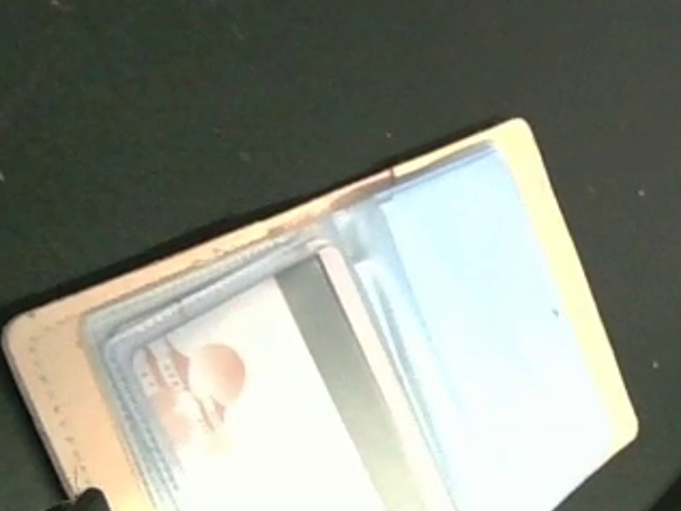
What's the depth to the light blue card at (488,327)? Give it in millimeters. 222 mm
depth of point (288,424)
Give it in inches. 7.1 in
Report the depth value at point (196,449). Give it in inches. 6.6 in
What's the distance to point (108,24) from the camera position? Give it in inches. 6.9 in
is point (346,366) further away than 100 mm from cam Yes
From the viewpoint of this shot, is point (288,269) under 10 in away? Yes
